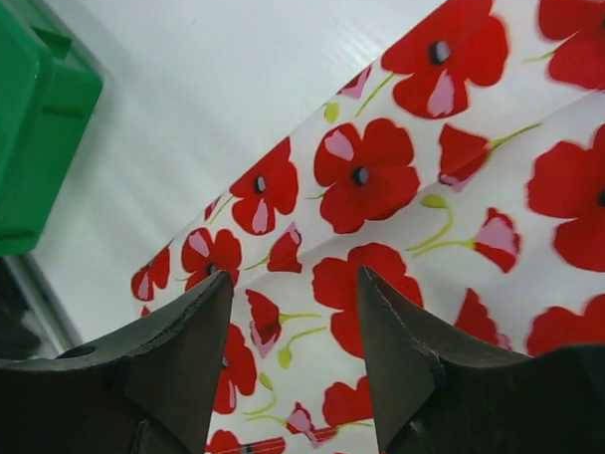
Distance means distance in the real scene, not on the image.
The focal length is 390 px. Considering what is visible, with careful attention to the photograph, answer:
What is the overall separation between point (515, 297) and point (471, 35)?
13.1cm

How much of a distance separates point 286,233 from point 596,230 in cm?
16.4

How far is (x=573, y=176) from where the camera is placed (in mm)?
174

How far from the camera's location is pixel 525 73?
0.180 metres

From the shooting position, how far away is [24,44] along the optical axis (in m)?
0.314

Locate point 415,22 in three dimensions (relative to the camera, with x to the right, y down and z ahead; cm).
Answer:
(6.2, -11.3, 21.5)

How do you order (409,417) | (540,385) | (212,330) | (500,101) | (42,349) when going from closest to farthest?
1. (540,385)
2. (409,417)
3. (212,330)
4. (500,101)
5. (42,349)

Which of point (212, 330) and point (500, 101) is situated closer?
point (212, 330)

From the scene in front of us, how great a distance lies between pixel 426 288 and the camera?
21.3 cm

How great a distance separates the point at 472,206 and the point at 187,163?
214 mm

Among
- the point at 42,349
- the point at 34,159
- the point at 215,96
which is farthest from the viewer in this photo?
the point at 42,349

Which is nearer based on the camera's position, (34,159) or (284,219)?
(284,219)

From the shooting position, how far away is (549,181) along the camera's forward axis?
0.588ft

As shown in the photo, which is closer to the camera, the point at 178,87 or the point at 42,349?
the point at 178,87

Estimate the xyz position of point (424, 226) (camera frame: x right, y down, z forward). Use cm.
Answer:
(6.5, 0.0, 21.0)

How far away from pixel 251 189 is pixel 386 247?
0.336ft

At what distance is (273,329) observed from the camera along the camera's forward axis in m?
0.262

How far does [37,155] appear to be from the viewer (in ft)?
1.135

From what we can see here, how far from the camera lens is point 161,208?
331 mm

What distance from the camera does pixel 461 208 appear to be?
200mm

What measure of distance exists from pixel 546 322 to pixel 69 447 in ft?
0.648

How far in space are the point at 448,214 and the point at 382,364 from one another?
0.127 meters

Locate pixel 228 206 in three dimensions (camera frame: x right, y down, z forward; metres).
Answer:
(-0.053, -0.015, 0.284)
